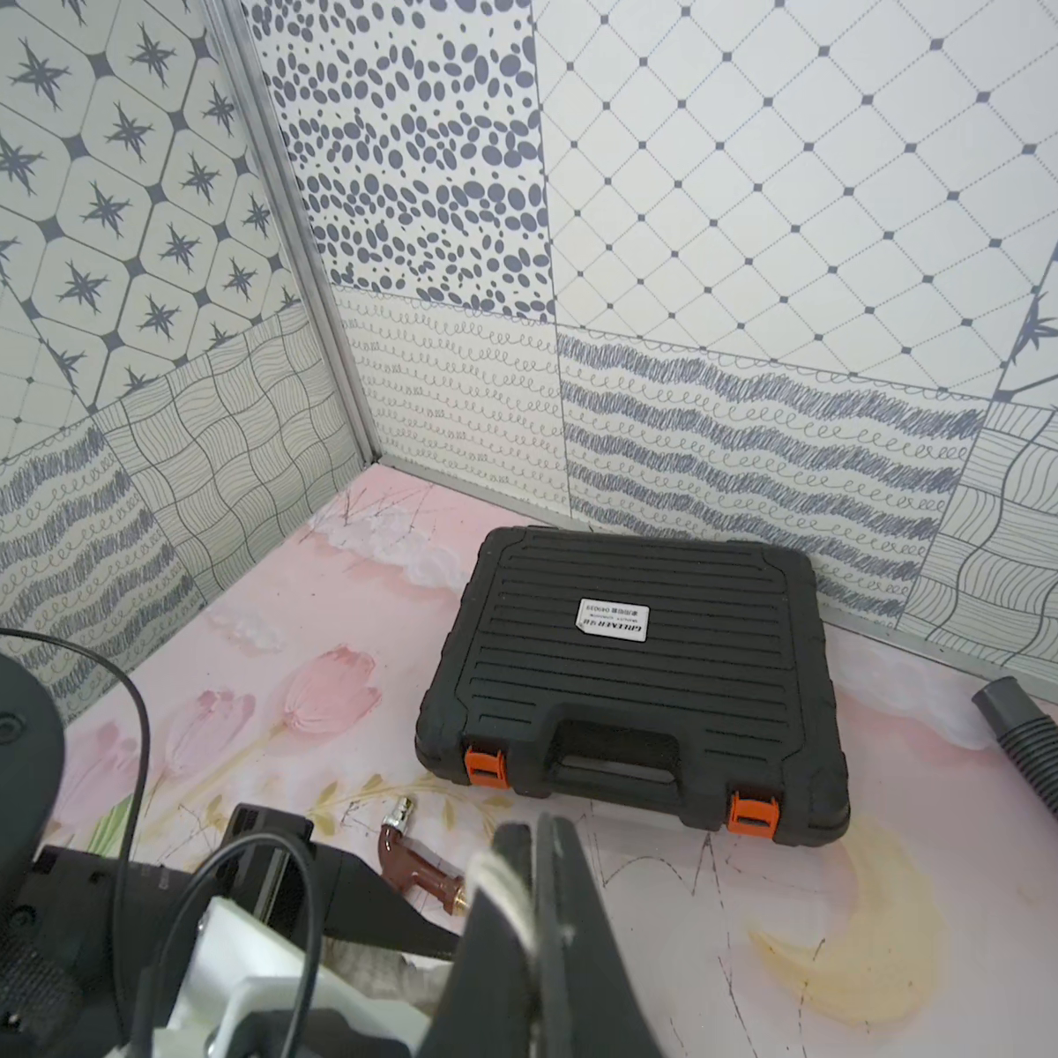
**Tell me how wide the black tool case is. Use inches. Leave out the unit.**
14.1

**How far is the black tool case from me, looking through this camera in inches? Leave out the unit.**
20.1

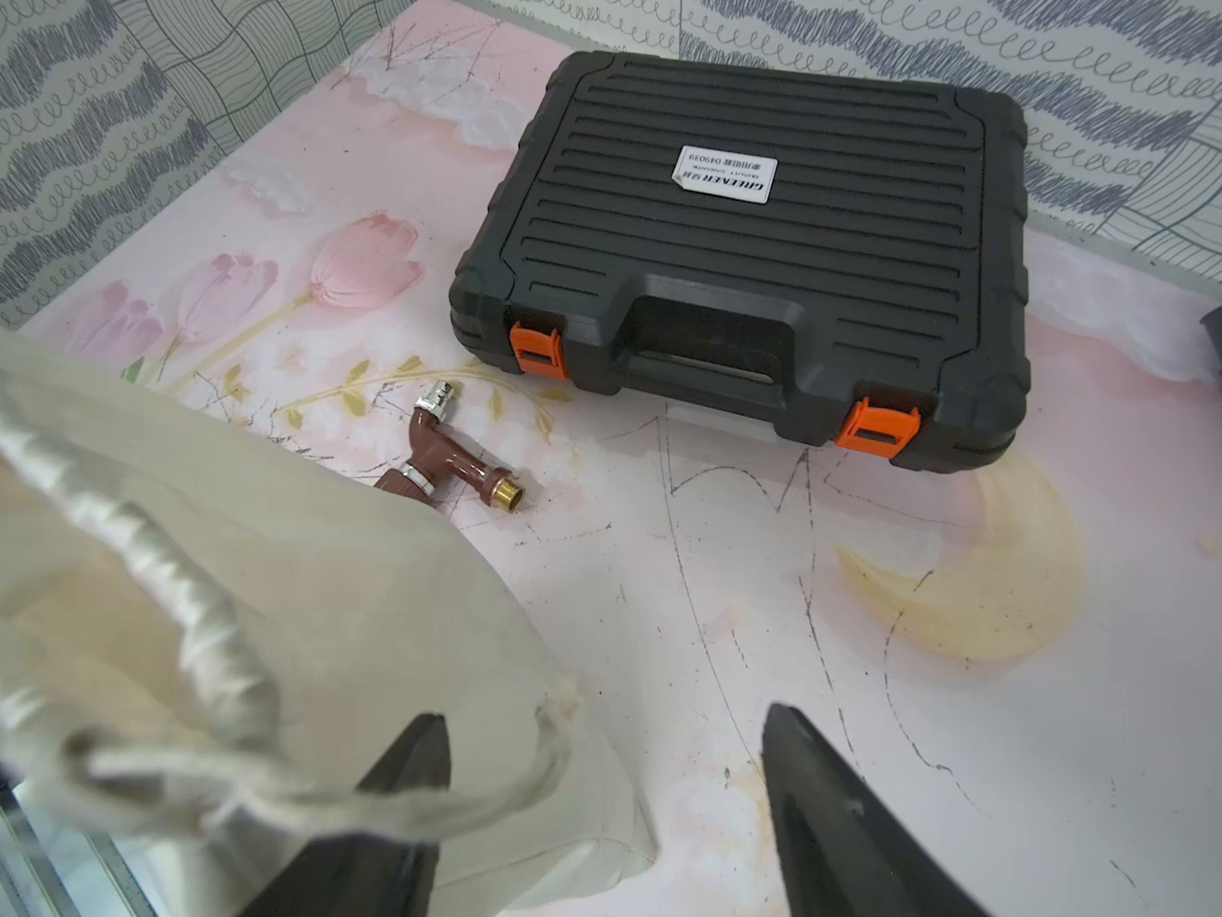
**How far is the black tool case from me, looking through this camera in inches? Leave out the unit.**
12.5

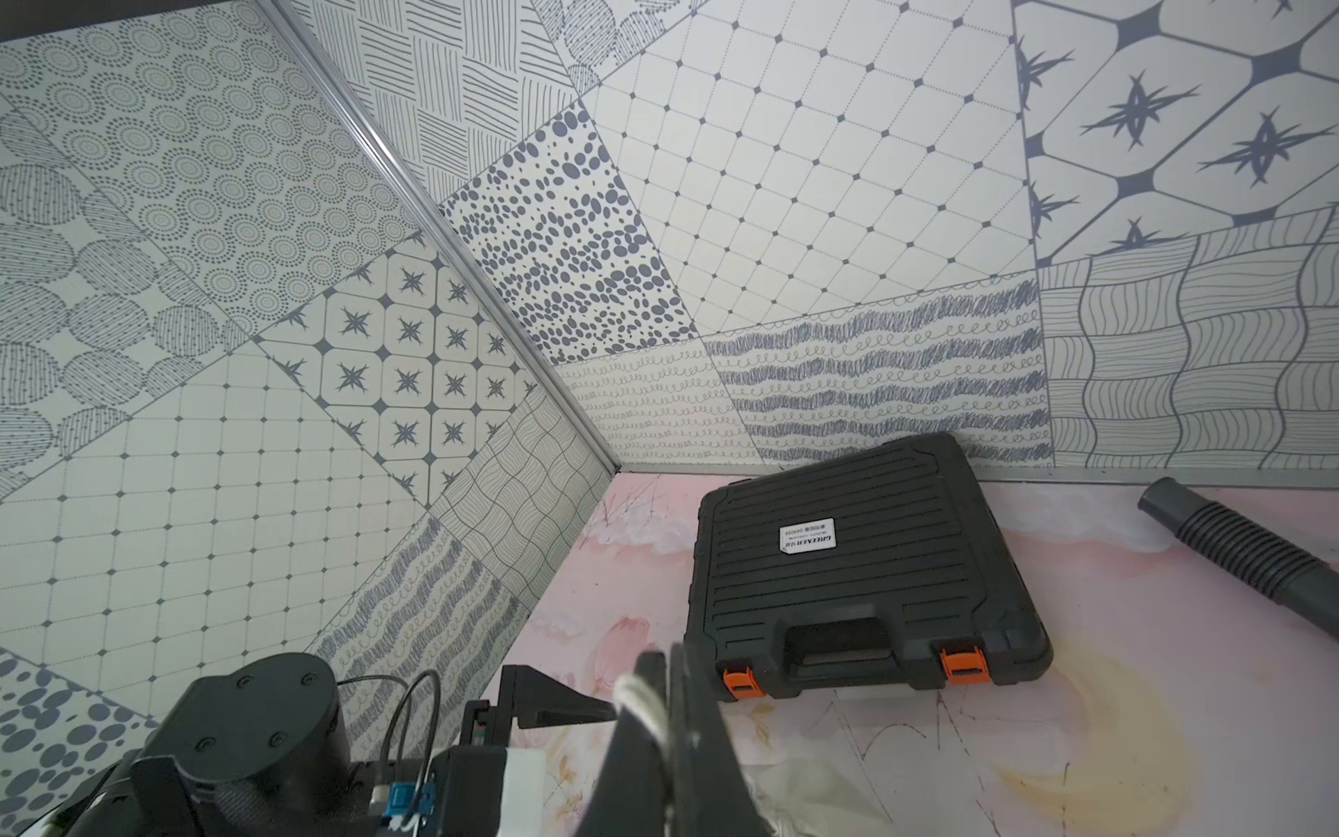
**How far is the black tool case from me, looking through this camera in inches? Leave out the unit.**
19.4

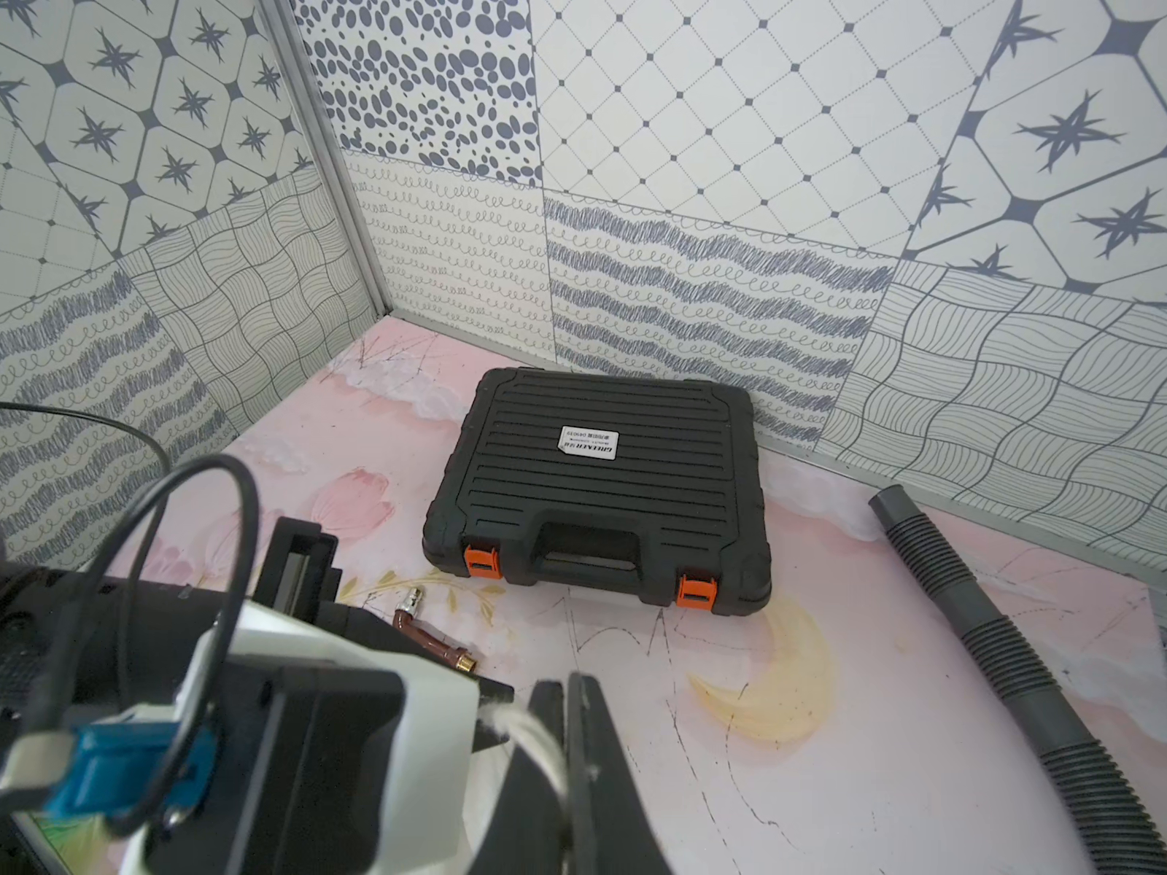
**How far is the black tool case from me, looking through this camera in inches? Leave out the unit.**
20.8

